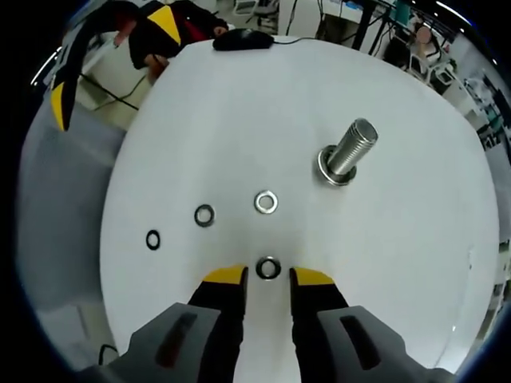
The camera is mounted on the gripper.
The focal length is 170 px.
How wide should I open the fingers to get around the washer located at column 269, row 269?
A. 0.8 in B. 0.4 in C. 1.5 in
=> A
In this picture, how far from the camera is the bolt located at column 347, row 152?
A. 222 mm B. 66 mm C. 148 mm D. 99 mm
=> D
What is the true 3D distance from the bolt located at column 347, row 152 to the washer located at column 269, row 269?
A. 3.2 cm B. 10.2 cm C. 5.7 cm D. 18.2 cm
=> B
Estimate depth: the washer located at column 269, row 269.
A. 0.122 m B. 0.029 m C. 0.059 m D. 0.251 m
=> A
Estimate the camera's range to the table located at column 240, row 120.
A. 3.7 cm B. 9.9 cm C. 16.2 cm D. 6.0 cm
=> C
